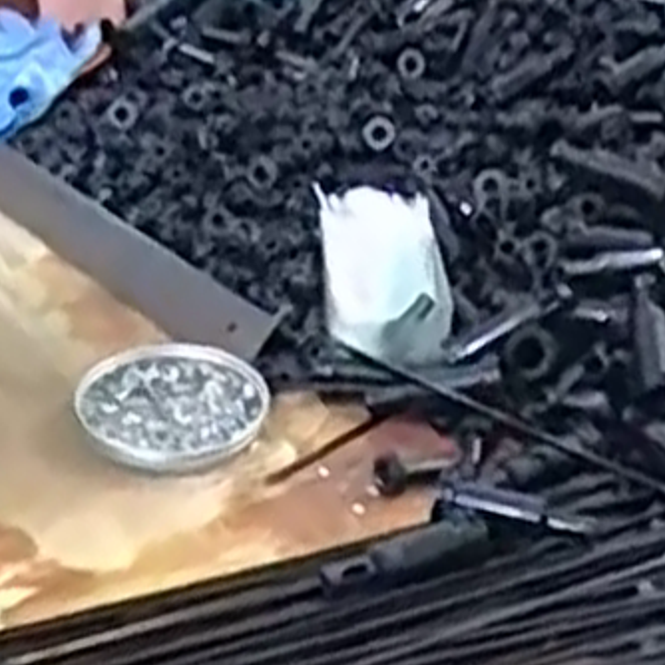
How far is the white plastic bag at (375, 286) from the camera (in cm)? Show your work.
Edges: (383, 191), (383, 362)
Real span ~ 9.2 cm
Span in the image = 362 - 191 = 171 px
Focal length ~ 1450 px
Depth = focal length * real span / span in the image = 1450 * 9.2 / 171 = 78.0 cm
